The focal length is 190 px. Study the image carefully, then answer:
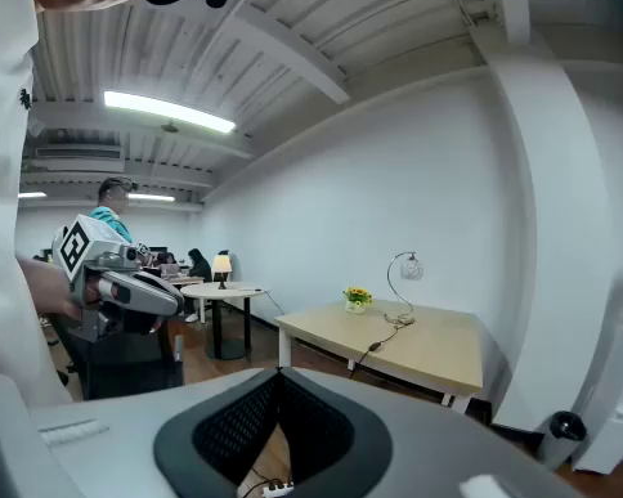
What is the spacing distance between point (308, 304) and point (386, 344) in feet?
5.001

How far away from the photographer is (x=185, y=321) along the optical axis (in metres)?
2.574

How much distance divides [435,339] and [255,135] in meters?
3.154

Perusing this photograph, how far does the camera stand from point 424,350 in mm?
667

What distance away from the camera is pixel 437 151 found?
4.396ft

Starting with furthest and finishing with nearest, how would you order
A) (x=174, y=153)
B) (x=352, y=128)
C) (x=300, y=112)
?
(x=174, y=153) → (x=300, y=112) → (x=352, y=128)

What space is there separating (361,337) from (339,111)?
202.5 centimetres

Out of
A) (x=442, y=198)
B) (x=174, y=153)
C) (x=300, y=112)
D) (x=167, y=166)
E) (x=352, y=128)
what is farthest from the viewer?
(x=167, y=166)

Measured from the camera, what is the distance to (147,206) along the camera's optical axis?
3.710 meters

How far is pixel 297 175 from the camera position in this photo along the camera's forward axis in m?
2.328

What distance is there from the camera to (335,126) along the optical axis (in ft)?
6.448

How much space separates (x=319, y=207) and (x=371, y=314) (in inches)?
51.26

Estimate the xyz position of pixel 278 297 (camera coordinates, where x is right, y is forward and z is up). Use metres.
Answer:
(-0.443, 2.553, -0.667)

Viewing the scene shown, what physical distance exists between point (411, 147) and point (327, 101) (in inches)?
41.25

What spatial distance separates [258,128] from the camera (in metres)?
2.481

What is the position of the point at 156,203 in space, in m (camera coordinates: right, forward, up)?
(-3.739, 3.851, 1.218)

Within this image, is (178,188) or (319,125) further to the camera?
(178,188)

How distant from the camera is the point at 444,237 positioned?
132.3cm

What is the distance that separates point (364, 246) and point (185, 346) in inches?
88.76

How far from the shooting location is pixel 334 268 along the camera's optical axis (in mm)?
1981

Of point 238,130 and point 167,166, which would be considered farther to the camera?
point 167,166

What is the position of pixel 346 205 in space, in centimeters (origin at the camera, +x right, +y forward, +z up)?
(34.6, 189.2, 42.7)

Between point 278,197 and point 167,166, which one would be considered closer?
point 278,197
